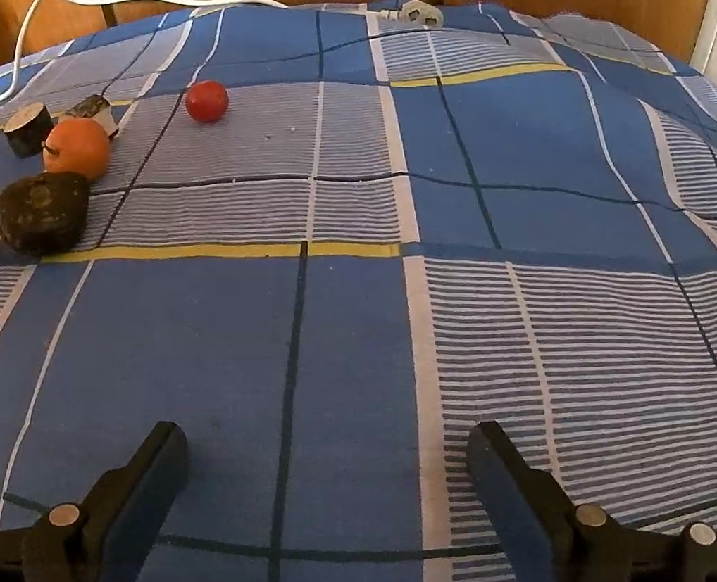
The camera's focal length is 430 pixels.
Not the pixel distance, the real one: how far is the point at x=308, y=71 from the point at x=481, y=17? Answer in cm. Answer: 23.4
Checking: how far is the point at x=481, y=17 from my camera right now? Answer in cm. Answer: 37.4
I'm trying to figure out if the point at x=308, y=71 or the point at x=345, y=401 is closer to the camera. Which? Answer: point at x=345, y=401
Can you tell how far the point at x=630, y=299 is from the camera? Answer in cm. Answer: 15.4
Compared with the point at x=468, y=535, is the point at x=357, y=46 closer to the camera? Answer: no
how far away is the point at x=179, y=539 from the camera in this shot
Answer in cm. Answer: 9.5
Tell me how far it is between the point at x=179, y=539 and the point at x=630, y=299. Answer in cm. Answer: 18.2
